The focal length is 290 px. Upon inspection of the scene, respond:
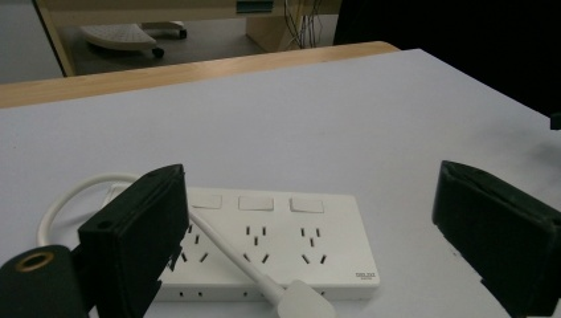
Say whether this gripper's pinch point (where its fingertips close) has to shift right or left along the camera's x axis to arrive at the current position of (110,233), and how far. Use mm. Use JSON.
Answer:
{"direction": "left", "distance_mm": 44}

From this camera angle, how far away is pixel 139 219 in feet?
0.215

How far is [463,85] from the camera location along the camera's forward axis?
1.824 ft

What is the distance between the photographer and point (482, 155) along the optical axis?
39.2cm

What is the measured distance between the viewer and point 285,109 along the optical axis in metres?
0.403

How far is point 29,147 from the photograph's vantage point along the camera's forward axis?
28.6cm

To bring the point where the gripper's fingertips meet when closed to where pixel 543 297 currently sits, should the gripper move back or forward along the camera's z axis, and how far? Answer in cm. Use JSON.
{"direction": "back", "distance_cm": 5.2}

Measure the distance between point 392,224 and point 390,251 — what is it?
32 millimetres

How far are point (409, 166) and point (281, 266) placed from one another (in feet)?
0.740

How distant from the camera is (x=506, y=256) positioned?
68 millimetres

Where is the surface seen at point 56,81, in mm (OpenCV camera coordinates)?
(-321, -111, 407)

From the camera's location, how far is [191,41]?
6.733 feet

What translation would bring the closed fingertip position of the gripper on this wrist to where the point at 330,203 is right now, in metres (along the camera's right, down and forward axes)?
(0.035, 0.032, 0.146)

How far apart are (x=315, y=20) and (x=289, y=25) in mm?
195

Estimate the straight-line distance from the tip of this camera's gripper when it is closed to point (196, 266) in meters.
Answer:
0.129

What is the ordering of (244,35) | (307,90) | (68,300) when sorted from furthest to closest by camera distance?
1. (244,35)
2. (307,90)
3. (68,300)

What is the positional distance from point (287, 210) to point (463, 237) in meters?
0.173

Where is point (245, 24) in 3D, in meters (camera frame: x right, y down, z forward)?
(-0.294, -1.122, 2.386)

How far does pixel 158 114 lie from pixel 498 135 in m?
0.493

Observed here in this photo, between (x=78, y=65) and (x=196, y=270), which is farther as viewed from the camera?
(x=78, y=65)

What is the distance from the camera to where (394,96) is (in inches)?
18.91

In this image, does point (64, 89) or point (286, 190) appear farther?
point (64, 89)

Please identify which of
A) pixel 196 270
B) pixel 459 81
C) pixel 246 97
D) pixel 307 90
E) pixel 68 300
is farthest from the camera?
pixel 459 81

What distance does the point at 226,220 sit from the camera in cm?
23.0

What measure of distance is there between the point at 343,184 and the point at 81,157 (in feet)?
0.892

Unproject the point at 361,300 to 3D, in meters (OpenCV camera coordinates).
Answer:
(0.063, 0.110, 0.223)
